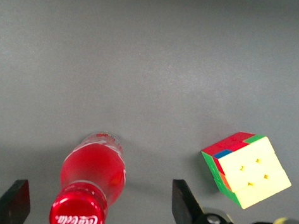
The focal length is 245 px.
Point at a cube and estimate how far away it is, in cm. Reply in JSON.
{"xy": [247, 169], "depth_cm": 24.4}
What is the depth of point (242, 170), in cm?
24.4
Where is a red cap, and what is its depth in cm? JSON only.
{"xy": [74, 222], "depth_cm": 11.7}
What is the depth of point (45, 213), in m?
0.301
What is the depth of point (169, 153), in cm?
30.0
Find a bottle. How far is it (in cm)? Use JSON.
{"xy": [88, 188], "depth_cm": 12.8}
